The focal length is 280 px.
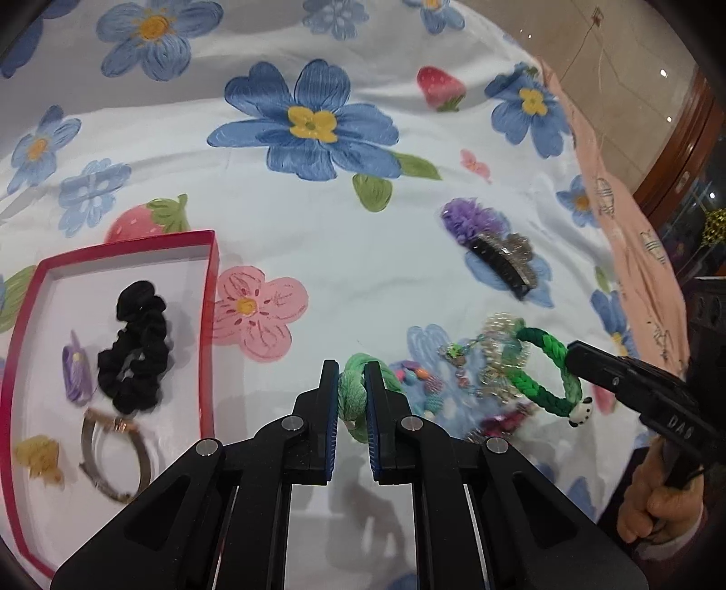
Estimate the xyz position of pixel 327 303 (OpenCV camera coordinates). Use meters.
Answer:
(-0.017, 0.004, 0.216)

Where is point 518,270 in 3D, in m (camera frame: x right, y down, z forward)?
(0.188, -0.032, 0.271)

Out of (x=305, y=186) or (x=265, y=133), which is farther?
(x=265, y=133)

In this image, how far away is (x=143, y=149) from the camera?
0.234 metres

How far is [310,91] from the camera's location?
0.347m

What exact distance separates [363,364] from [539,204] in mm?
579

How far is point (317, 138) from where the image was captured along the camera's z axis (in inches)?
13.42

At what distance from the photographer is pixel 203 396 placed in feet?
0.439

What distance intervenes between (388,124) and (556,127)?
0.440 m

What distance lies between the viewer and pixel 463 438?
179 millimetres

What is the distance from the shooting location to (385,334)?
8.38 inches

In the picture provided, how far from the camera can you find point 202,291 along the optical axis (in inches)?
7.67

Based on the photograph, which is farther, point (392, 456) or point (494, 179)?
point (494, 179)

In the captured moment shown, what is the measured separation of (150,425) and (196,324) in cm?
8.1

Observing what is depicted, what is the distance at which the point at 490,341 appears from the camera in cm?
23.2

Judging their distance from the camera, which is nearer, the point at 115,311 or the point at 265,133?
the point at 115,311

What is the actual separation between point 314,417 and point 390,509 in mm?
117

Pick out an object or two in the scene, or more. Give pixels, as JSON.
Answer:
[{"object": "pale green hair tie", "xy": [359, 398]}]
